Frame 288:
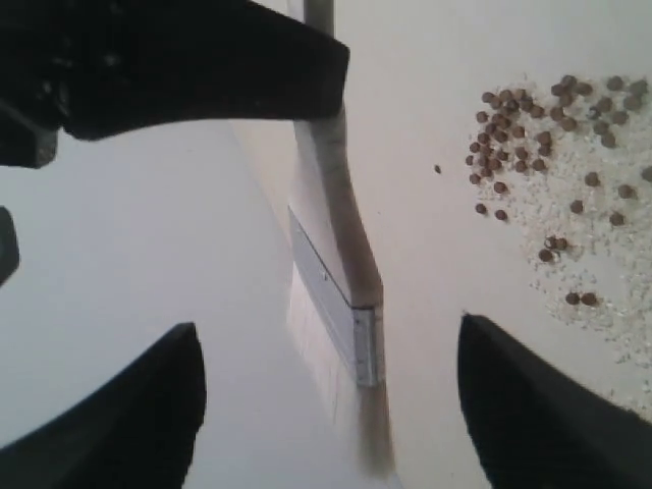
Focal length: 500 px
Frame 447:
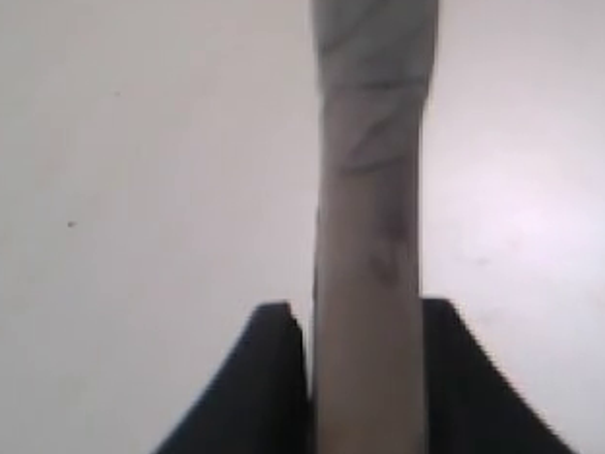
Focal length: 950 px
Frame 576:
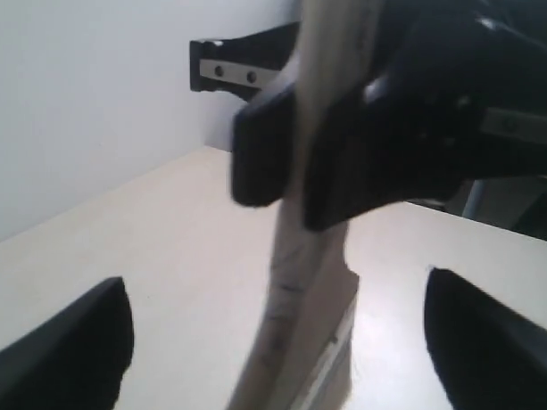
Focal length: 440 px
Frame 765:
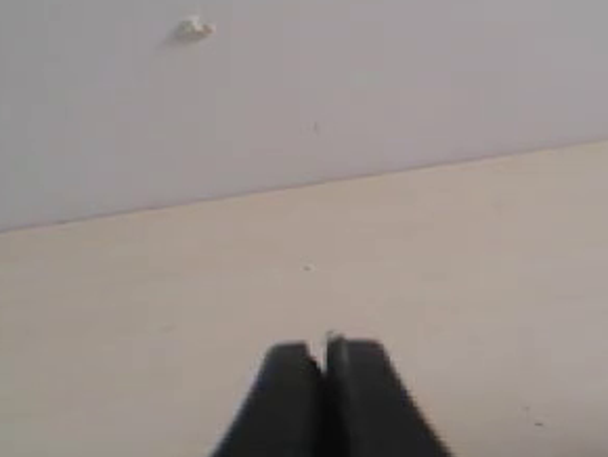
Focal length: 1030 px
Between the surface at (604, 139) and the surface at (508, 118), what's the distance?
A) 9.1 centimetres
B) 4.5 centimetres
A) 9.1 centimetres
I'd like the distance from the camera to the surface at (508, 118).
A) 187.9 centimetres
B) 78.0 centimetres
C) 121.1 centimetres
B) 78.0 centimetres
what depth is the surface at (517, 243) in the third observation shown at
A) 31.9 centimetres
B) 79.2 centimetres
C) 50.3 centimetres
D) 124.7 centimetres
B) 79.2 centimetres
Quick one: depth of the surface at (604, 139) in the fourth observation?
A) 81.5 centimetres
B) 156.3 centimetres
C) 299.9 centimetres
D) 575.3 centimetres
A) 81.5 centimetres
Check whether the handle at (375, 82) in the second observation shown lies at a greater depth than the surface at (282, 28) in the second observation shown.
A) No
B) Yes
A) No
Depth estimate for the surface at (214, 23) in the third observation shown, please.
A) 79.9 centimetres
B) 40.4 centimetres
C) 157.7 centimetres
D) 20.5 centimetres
A) 79.9 centimetres
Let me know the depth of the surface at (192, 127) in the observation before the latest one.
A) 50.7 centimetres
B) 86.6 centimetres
B) 86.6 centimetres
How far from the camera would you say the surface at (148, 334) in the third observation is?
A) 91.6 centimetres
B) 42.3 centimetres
B) 42.3 centimetres
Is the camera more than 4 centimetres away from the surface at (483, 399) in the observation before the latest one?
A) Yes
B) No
A) Yes
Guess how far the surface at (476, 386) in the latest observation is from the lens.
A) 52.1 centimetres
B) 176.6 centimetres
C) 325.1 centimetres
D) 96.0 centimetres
A) 52.1 centimetres
